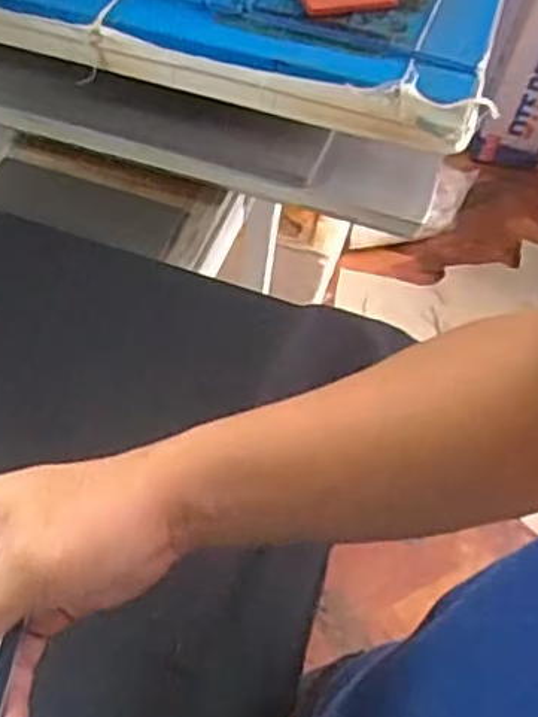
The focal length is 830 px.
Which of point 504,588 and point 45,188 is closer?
point 504,588

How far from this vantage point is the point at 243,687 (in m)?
0.494

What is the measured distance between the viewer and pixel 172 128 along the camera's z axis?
0.791 m

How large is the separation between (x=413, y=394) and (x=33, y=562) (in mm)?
178

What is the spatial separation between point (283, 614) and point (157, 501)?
0.664 ft

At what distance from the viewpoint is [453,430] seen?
0.376 m

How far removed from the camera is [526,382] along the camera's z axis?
0.381m

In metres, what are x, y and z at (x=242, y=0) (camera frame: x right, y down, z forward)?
(-0.025, -0.308, 0.697)

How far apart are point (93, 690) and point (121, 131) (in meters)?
0.530

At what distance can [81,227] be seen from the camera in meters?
0.887

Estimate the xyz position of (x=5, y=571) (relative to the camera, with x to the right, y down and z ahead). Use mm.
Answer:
(-97, 77, 299)

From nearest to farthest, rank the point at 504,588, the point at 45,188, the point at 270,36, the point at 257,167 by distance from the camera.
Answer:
the point at 504,588, the point at 270,36, the point at 257,167, the point at 45,188

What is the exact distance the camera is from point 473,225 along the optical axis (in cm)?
215.1

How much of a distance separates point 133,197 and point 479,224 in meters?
1.478

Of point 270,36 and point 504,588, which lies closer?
point 504,588

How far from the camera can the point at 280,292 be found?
1.755 m

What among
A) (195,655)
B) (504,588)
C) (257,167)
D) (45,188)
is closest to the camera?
(504,588)

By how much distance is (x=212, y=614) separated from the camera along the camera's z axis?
0.500 meters

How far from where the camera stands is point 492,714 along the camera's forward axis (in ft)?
1.011

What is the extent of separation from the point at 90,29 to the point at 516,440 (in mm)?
515

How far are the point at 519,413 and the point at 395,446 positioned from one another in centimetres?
5.7

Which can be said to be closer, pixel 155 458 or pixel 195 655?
pixel 155 458

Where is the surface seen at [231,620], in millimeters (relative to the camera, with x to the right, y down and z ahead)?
(-24, 154, 501)
